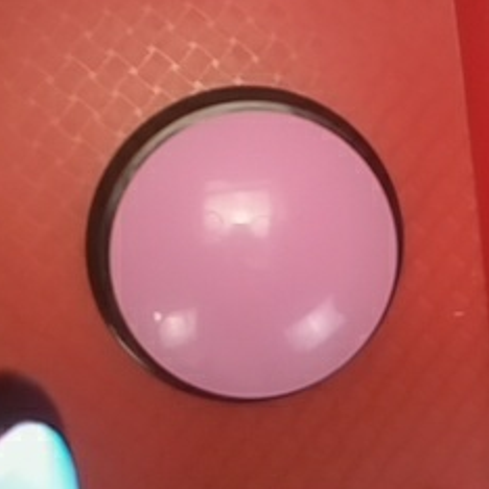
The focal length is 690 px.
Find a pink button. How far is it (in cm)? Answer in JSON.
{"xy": [251, 253], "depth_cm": 17.2}
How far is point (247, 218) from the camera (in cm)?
17.2
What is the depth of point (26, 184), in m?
0.197
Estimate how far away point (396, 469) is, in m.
0.215
